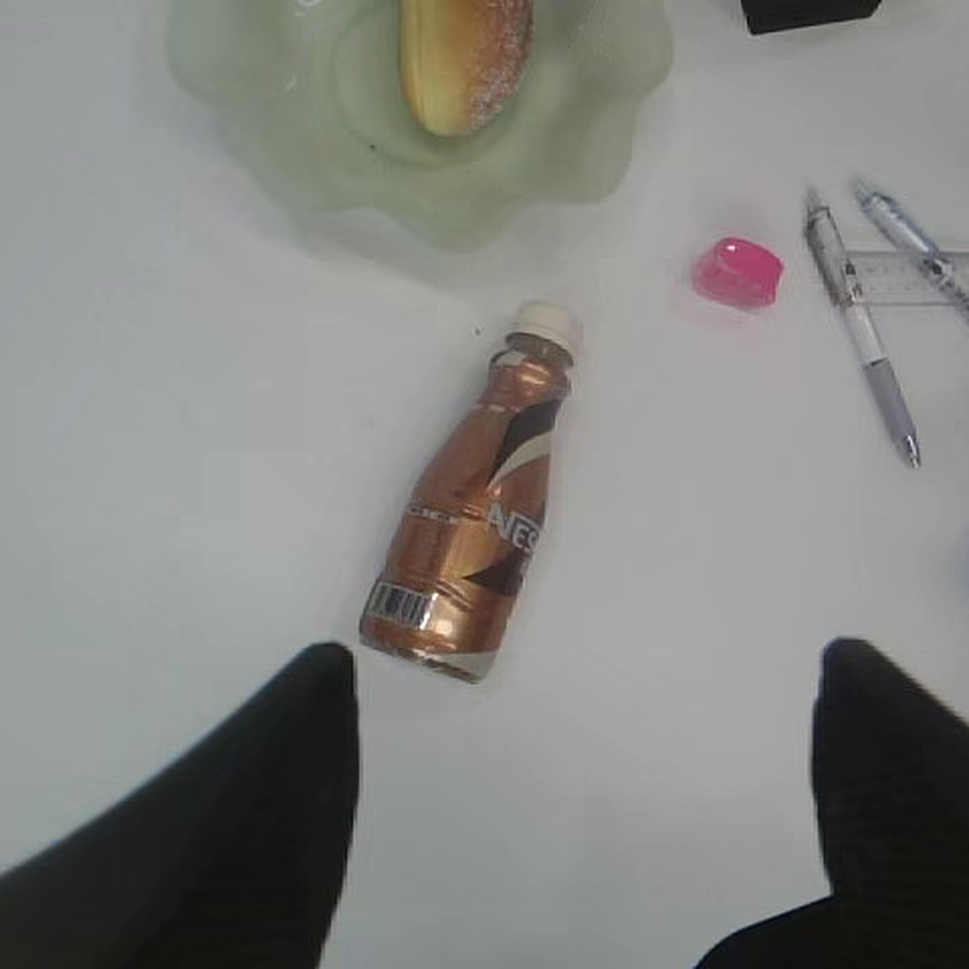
> I need the width of the bottle. Use m. Return JSON.
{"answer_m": 0.052}
> Please give distance of the bottle @ <439, 604> from the white pen @ <820, 227>. Use m. Return JSON.
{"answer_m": 0.273}
> I'd like the distance from the camera to the white pen @ <820, 227>. Use m. Return JSON.
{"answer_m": 0.503}
> what length is the bottle
Use m. Return JSON.
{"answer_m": 0.165}
